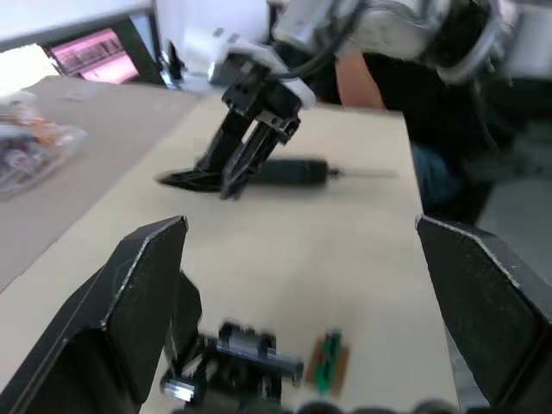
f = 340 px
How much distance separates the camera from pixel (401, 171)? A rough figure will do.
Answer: ~486 millimeters
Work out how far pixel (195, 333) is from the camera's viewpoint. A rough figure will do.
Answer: ~195 millimeters
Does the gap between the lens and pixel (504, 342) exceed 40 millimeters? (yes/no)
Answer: Yes
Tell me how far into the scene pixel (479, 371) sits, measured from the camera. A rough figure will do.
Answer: ~74 millimeters
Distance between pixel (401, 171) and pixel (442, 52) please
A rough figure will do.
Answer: ~215 millimeters
